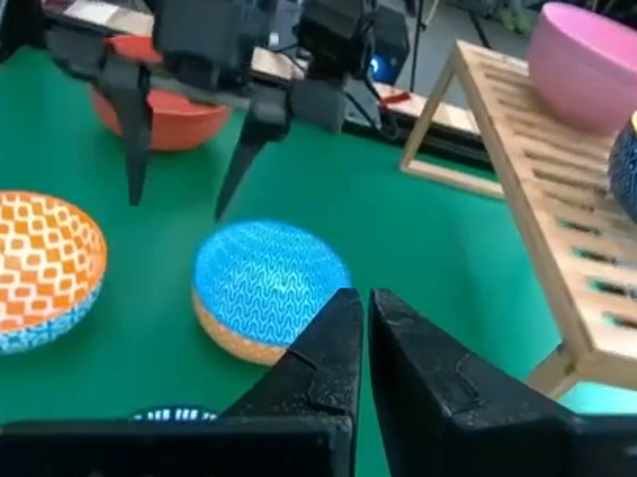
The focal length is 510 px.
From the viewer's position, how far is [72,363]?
13.45 inches

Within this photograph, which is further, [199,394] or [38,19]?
[38,19]

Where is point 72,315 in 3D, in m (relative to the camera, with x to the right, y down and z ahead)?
(-0.152, 0.047, 0.317)

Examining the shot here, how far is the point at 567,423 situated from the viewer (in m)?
0.039

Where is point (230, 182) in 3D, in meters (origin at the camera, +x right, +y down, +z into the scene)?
(-0.059, -0.038, 0.343)

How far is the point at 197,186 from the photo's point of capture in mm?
508

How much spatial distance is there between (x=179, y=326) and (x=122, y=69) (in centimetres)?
18.6

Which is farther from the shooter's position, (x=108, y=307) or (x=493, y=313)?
(x=493, y=313)

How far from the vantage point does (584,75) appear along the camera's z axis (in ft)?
1.330

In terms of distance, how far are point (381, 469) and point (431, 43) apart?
361.0cm

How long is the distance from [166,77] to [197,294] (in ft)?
0.467

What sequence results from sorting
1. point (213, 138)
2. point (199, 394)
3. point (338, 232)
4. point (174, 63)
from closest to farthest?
point (174, 63), point (199, 394), point (338, 232), point (213, 138)

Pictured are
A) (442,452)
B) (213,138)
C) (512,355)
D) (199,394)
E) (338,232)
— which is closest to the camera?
(442,452)

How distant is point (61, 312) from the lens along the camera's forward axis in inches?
12.09

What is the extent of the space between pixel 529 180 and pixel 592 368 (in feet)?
0.478

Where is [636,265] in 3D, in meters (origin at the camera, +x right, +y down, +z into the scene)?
(0.199, 0.017, 0.315)

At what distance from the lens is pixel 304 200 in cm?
54.1

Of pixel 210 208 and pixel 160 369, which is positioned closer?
pixel 160 369

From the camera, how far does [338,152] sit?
2.068 feet

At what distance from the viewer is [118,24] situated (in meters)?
0.696

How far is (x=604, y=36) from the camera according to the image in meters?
0.478

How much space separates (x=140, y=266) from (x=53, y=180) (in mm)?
127

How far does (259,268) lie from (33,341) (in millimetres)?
165
